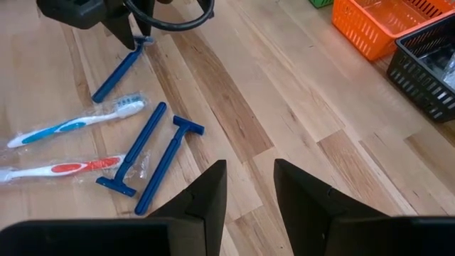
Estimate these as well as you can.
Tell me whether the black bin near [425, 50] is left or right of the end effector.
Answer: right
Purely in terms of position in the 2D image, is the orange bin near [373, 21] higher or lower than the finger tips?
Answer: Higher.
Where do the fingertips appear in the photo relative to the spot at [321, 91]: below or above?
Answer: Below.
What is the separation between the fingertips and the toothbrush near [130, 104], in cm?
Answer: 22.5
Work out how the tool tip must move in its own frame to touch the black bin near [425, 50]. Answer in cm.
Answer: right 24.5, up 4.6, forward 22.4
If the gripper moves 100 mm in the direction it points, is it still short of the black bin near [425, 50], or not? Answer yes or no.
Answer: Yes.
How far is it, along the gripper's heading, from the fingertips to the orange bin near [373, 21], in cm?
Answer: 20.1
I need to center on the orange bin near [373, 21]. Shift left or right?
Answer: right
